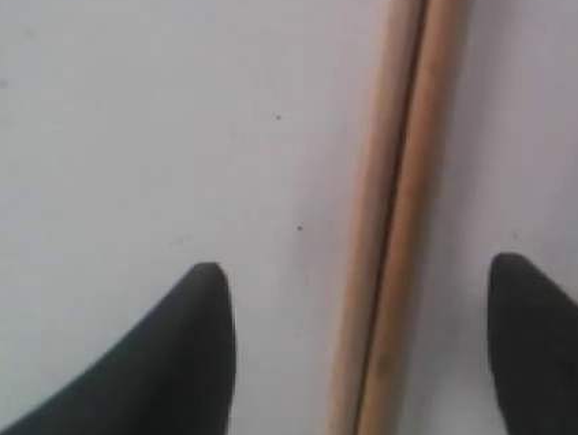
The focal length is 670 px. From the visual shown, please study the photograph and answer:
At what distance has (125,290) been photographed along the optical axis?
0.541ft

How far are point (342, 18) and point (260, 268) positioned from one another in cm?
6.0

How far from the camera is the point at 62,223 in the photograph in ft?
0.535

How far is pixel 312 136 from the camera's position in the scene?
5.81 inches

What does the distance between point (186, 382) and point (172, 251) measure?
6.8 centimetres

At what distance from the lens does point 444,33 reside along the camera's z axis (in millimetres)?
135

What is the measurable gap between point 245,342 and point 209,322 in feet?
0.191

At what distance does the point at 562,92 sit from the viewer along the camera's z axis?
0.450 feet

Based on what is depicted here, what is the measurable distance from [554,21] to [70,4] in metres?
0.103

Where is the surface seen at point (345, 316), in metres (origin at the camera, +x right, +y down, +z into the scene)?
(0.013, 0.023, 0.158)

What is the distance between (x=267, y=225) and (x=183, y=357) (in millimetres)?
61

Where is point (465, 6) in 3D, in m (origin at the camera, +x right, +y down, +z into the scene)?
(0.036, -0.043, 0.134)

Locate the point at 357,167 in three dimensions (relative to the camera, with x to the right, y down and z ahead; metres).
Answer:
(0.015, -0.011, 0.148)

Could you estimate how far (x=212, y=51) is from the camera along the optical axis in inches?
5.77

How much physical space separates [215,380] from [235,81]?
0.069 m

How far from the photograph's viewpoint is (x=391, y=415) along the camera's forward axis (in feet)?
0.537

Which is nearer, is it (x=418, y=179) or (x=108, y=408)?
(x=108, y=408)

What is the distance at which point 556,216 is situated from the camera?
0.145 meters

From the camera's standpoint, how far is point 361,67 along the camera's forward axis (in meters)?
0.142

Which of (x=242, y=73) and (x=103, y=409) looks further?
(x=242, y=73)

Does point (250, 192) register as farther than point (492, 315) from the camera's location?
Yes
